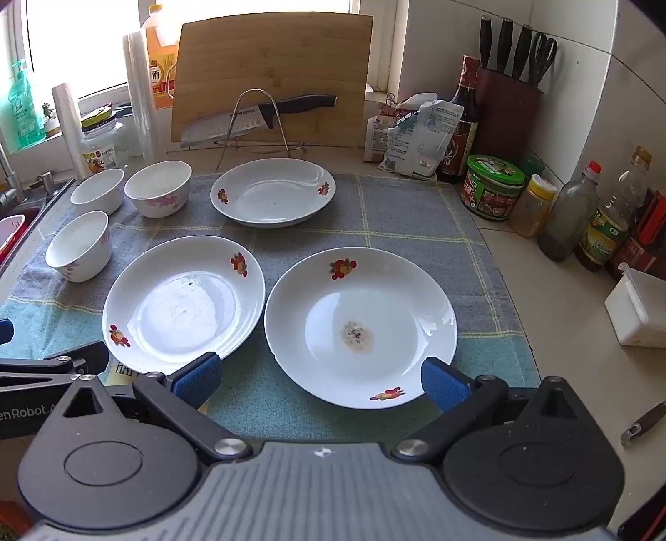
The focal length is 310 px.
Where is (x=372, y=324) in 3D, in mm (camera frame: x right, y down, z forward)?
(50, 39, 305)

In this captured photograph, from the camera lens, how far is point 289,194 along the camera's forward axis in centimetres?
45.2

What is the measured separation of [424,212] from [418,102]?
8.87 inches

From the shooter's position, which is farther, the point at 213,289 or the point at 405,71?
the point at 405,71

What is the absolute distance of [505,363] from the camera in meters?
0.28

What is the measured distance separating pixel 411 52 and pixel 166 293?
57.3 centimetres

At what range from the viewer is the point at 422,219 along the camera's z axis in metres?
0.43

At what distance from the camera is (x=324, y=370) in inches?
10.58

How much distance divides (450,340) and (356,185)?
315mm

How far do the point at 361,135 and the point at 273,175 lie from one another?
168 mm

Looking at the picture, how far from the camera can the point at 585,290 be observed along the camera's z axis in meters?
0.36

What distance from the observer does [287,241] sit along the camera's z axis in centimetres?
39.0

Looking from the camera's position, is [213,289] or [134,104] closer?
[213,289]

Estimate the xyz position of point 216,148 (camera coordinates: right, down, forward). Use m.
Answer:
(-0.225, -0.291, 0.586)

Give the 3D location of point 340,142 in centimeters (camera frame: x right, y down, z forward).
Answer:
(3.0, -24.0, 48.0)

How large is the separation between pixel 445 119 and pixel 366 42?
0.19 metres

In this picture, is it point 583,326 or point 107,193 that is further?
point 107,193

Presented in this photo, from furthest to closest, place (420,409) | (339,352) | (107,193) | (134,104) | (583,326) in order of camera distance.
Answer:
1. (134,104)
2. (107,193)
3. (583,326)
4. (339,352)
5. (420,409)

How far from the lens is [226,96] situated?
45.2 cm

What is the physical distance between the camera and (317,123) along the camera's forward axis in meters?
0.47

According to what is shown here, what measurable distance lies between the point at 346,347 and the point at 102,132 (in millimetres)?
613

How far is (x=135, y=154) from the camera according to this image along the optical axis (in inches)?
22.53

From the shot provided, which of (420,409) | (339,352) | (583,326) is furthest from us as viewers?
(583,326)
